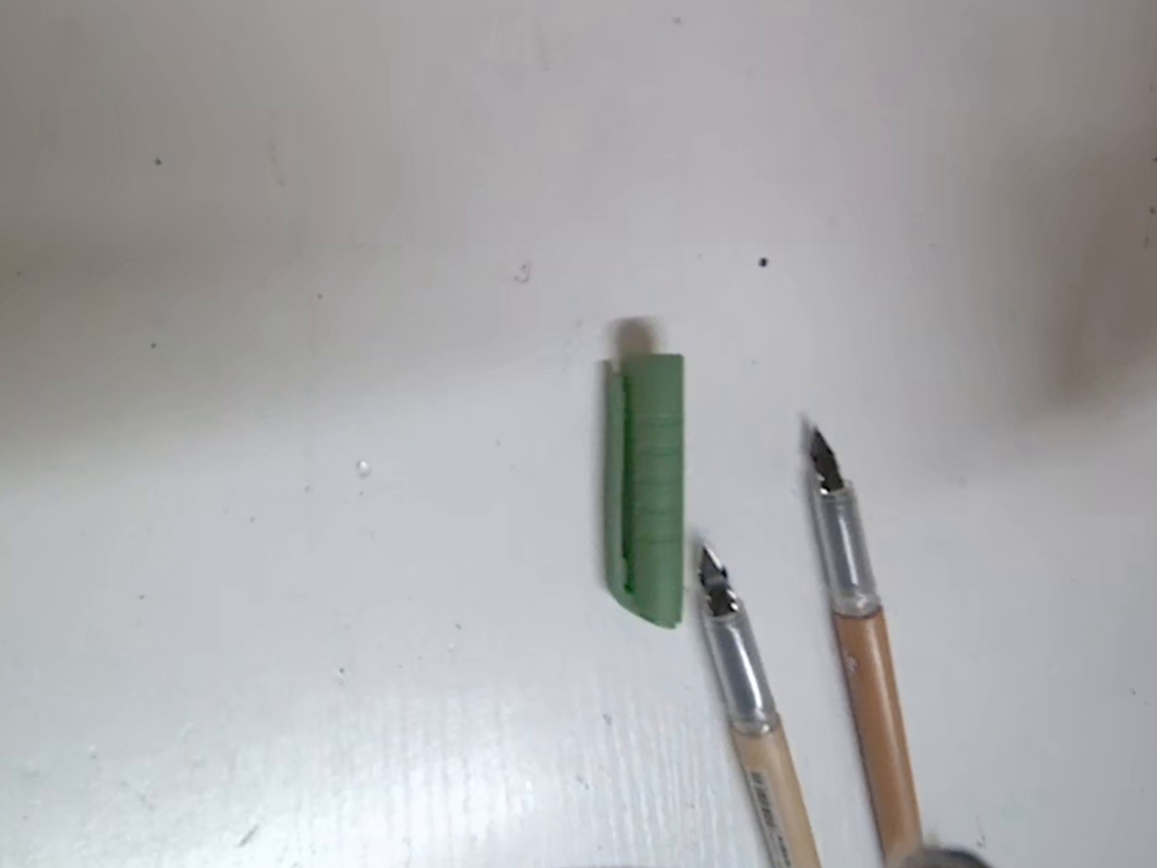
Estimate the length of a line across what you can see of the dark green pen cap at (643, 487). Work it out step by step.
Actual size ≈ 5.5 cm
Edge pixels: (642, 356), (645, 619)
Size in the image = √((645 − 642)² + (619 − 356)²) = 263 px
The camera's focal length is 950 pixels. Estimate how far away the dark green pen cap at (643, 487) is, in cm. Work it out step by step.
Distance from the camera = focal length × actual size ÷ size in the image = 950 × 5.5 ÷ 263 = 19.9 cm
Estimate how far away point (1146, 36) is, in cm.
31.1
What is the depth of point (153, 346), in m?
0.173
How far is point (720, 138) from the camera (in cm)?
23.1
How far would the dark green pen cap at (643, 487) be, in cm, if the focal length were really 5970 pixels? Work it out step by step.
Distance from the camera = focal length × actual size ÷ size in the image = 5970 × 5.5 ÷ 263 = 124.8 cm
